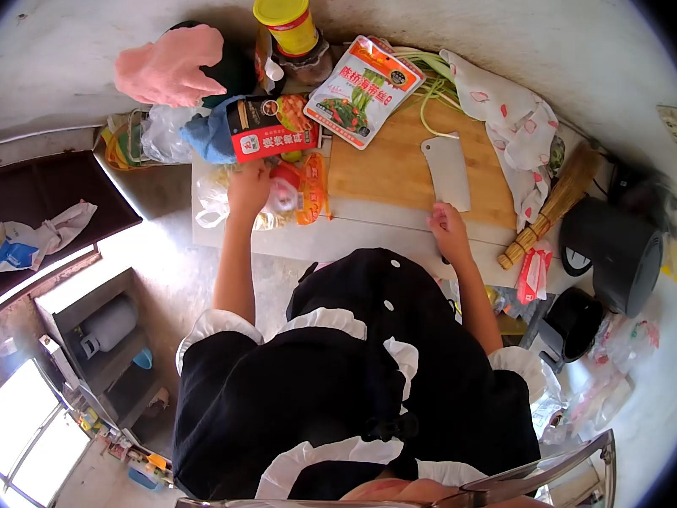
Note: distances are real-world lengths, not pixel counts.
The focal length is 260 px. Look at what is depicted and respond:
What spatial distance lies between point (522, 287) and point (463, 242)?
358 millimetres

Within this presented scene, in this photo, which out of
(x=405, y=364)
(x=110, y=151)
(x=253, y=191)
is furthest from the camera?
(x=110, y=151)

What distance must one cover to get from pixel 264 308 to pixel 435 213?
58.19 inches

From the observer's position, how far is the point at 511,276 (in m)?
0.61

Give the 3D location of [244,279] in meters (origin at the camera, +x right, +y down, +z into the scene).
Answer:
(-0.154, 0.042, 0.406)

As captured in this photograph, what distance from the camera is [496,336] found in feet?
1.25

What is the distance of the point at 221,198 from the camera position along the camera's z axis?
493 mm

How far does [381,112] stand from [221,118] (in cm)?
32.6

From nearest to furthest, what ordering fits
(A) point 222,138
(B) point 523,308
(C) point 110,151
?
(A) point 222,138, (B) point 523,308, (C) point 110,151

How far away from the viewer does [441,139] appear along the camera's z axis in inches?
19.06

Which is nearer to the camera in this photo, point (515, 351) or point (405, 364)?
point (405, 364)

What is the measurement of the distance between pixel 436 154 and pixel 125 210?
1.93 metres

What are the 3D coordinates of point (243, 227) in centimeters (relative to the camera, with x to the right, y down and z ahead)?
(-15.4, -4.3, 40.1)

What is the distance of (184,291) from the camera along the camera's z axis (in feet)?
5.55

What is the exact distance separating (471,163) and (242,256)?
1.662 ft

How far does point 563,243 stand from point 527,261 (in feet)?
0.54

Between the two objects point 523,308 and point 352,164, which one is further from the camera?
point 523,308

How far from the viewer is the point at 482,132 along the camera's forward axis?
0.47 meters

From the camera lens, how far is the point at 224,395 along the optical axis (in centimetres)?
18.5

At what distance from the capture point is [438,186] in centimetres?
52.7

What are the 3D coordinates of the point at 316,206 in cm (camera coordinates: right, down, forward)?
(-4.7, -10.1, 54.3)

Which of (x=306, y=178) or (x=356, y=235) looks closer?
(x=306, y=178)

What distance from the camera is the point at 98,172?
4.147 ft
